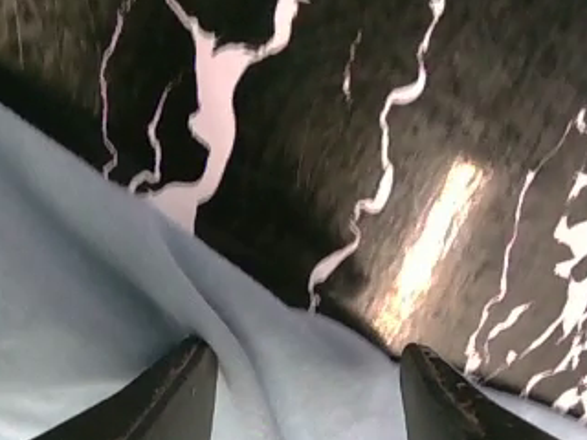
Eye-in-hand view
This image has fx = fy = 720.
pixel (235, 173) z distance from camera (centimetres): 14
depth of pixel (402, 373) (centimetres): 16
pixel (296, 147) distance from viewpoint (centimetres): 14
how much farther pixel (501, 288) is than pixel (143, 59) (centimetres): 4
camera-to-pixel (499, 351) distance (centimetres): 18
